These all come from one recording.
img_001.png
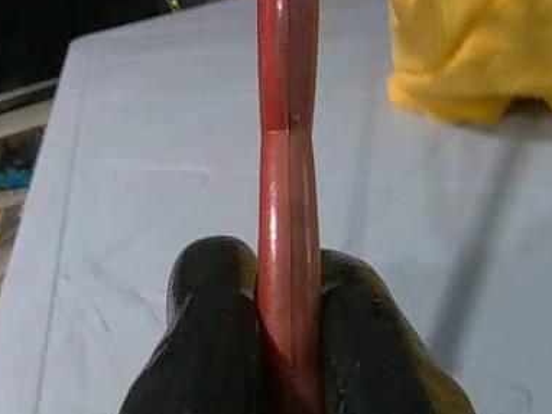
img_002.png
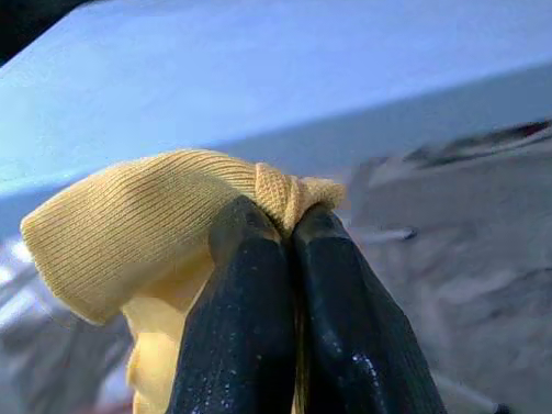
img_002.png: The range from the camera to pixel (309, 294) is 67mm.
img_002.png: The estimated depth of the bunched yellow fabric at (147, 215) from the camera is 95mm.
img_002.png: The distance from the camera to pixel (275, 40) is 424mm.
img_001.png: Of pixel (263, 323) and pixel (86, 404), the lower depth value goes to pixel (263, 323).
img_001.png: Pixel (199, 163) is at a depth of 378mm.
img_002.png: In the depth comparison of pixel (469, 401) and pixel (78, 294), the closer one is pixel (78, 294).
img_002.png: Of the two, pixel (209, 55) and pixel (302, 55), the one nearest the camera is pixel (302, 55).
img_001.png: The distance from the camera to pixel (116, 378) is 228mm.
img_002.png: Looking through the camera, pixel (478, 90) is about 280mm away.
